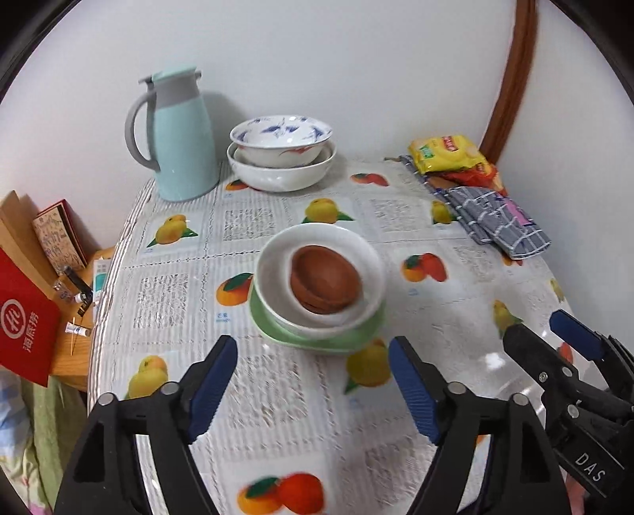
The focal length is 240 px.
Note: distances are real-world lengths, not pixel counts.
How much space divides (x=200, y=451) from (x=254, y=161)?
15.90 inches

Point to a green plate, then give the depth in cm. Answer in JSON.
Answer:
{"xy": [317, 337], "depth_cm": 20.6}

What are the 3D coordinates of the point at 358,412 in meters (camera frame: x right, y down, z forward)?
(0.045, 0.136, 0.213)

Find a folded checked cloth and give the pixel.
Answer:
[495,214]

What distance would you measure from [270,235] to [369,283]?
0.542ft

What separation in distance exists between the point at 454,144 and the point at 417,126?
12.3 centimetres

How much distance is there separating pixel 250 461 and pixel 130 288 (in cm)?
26.6

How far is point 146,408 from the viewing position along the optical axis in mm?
59

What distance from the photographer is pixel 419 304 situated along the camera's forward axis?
29.7 centimetres

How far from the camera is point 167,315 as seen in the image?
10.06 inches

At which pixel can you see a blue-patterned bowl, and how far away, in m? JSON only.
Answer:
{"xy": [279, 137], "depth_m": 0.441}

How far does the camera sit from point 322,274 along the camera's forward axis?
246 mm

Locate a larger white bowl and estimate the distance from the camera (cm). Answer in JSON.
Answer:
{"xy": [277, 174], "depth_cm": 34.3}

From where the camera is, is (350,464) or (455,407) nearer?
(455,407)

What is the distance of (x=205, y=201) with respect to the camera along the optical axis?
1.271 feet

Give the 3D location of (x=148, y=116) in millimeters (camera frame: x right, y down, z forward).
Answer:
(-259, -251, 256)

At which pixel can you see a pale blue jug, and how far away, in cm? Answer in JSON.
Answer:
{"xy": [178, 139], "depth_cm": 29.9}

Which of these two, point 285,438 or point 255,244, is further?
point 255,244

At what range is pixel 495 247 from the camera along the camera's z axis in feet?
1.249

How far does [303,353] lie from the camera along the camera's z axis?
0.814 ft

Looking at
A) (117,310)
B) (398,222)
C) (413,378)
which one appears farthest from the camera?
(398,222)

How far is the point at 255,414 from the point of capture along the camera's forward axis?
204mm
